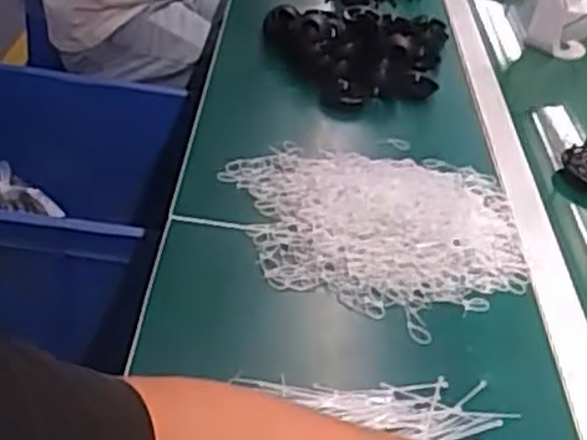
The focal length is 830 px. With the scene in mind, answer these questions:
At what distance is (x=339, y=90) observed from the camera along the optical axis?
106.5 centimetres

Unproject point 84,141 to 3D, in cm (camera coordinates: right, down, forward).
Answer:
(-36.8, -13.8, 145.5)

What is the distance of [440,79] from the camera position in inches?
44.88

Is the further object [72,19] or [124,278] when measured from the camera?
[72,19]

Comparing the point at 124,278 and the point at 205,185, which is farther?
the point at 124,278

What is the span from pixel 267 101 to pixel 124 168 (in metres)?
0.517

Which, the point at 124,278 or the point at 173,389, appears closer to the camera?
the point at 173,389

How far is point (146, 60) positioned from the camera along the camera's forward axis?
60.15 inches

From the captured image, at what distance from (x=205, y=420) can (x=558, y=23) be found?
1.053 metres

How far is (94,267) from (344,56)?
0.421 metres

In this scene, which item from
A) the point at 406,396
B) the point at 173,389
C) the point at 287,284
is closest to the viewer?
the point at 173,389

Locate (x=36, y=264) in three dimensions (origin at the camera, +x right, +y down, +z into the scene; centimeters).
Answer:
(-33.3, 5.8, 106.3)

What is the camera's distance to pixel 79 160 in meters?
1.481

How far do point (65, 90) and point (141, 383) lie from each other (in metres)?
1.060

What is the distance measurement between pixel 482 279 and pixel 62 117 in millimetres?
896

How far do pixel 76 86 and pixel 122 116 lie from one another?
0.089 m

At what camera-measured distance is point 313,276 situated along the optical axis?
750mm

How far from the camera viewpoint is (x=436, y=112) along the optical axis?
1.100m

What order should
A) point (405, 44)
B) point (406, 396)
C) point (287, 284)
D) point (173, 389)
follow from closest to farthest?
1. point (173, 389)
2. point (406, 396)
3. point (287, 284)
4. point (405, 44)

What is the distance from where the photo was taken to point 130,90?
139.5 cm

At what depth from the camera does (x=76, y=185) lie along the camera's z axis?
151.0 centimetres

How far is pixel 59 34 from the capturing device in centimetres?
156.6

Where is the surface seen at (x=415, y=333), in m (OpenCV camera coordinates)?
(0.104, 0.097, 0.709)
